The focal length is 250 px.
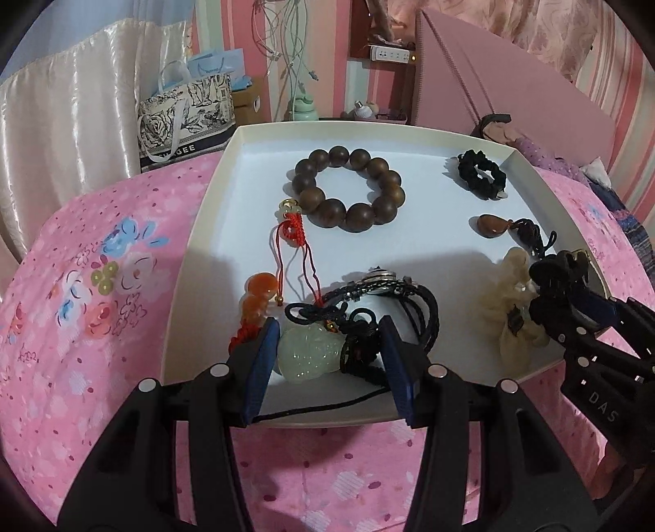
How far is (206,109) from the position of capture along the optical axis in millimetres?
444

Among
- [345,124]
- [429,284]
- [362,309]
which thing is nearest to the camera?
[362,309]

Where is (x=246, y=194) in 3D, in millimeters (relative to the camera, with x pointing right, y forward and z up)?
(-67, 198, 55)

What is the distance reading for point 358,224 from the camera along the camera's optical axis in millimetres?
169

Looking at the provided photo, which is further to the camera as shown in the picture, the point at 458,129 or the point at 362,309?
the point at 458,129

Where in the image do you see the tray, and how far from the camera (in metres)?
[212, 229], 0.159 metres

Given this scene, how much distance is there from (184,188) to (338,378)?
20.2 cm

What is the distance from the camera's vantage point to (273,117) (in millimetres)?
865

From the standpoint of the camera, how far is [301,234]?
0.164 metres

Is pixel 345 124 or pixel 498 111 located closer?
pixel 345 124

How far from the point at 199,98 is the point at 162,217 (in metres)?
0.432

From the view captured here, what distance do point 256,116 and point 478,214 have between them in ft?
2.502

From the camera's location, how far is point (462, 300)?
5.79 inches

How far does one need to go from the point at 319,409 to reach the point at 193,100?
23.78 inches

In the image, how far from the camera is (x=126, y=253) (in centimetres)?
15.0

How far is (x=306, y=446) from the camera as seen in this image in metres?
0.099

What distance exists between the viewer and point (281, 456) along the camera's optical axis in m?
0.095

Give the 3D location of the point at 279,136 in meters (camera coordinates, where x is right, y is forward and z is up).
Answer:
(-0.046, 0.223, 0.121)
